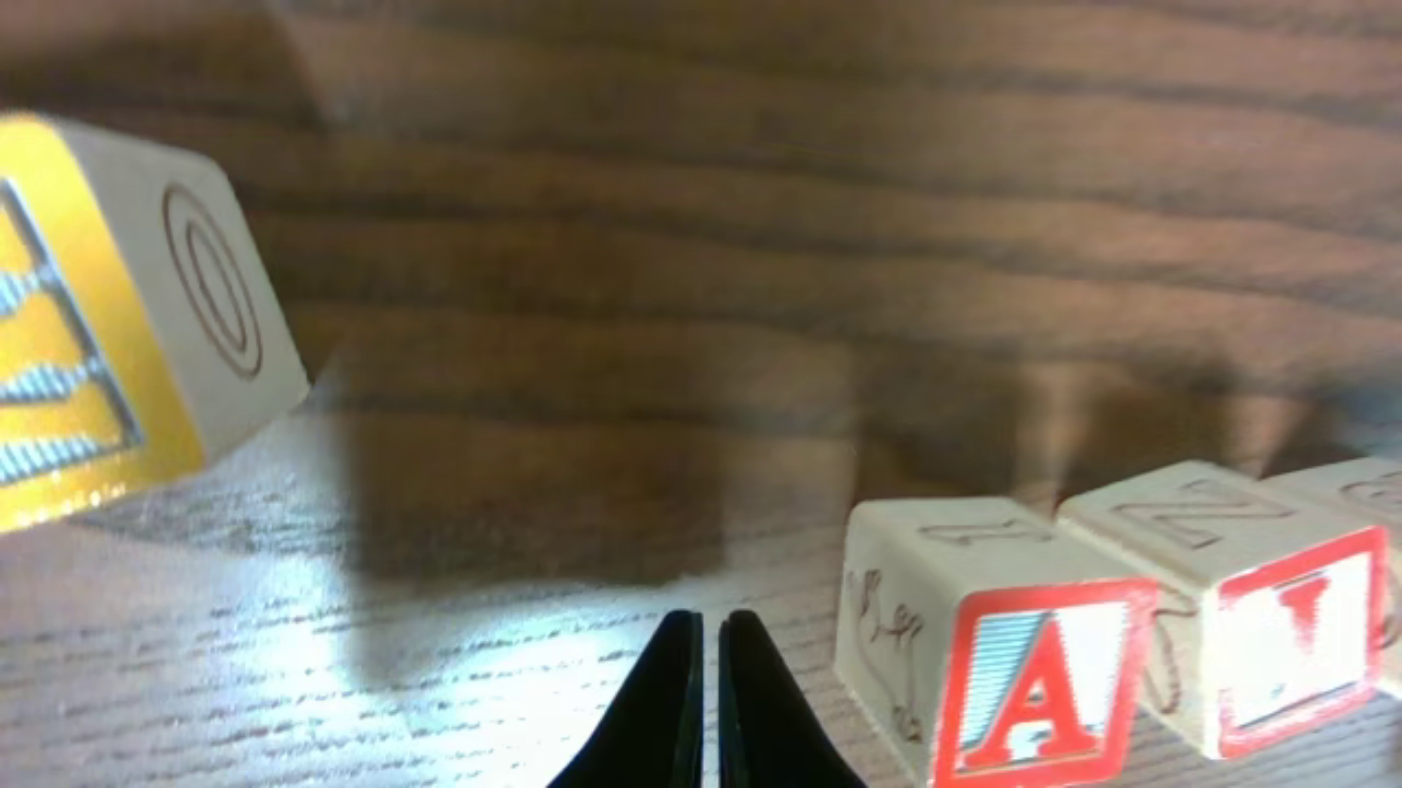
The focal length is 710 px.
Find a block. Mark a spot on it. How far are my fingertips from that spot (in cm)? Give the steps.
Where the fingertips would meet: at (699, 647), depth ≈ 9.5 cm
Block: at (991, 613), depth ≈ 8.5 cm
Forward = object depth - fingertip depth = 8.5 - 9.5 = -1.0 cm
Right of the fingertips ≈ 3.5 cm
Down from the fingertips ≈ -0.8 cm
Distance = √(forward² + right² + down²) = √((-1.0)² + 3.5² + (-0.8)²) = 3.7 cm
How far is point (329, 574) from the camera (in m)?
0.094
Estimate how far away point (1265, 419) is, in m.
0.129
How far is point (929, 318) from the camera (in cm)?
10.8
